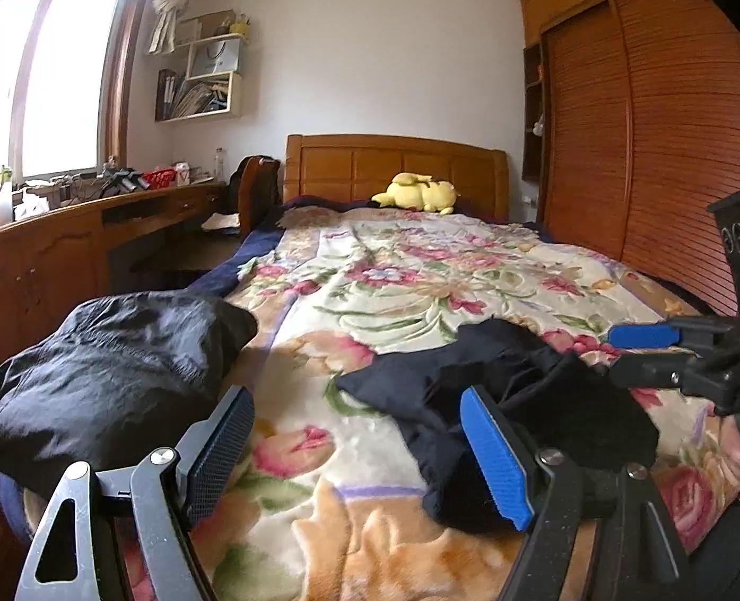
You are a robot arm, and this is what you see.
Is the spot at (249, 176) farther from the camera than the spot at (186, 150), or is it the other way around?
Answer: The spot at (186, 150).
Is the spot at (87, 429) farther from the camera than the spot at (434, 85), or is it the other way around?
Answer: The spot at (434, 85).
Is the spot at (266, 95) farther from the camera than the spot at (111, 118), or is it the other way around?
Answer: The spot at (266, 95).
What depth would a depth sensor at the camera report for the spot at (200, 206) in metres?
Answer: 1.63 meters.
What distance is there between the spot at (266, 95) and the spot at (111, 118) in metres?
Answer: 1.02 meters.
